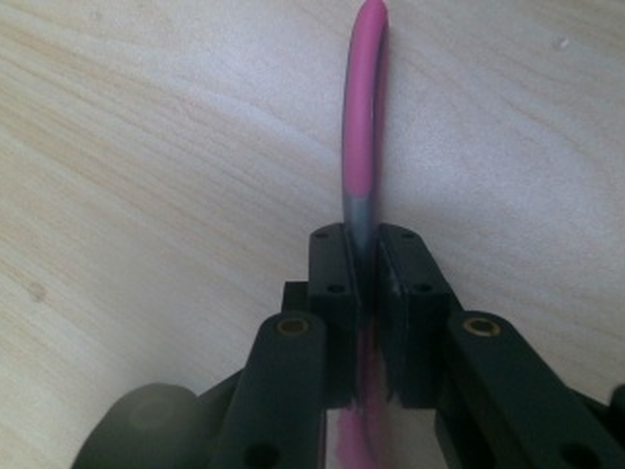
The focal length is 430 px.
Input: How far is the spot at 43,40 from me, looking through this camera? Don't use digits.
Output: thirteen centimetres
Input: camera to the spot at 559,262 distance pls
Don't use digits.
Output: ten centimetres
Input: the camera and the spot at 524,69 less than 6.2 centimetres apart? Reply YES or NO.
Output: NO
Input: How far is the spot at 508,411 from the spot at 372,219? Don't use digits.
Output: five centimetres
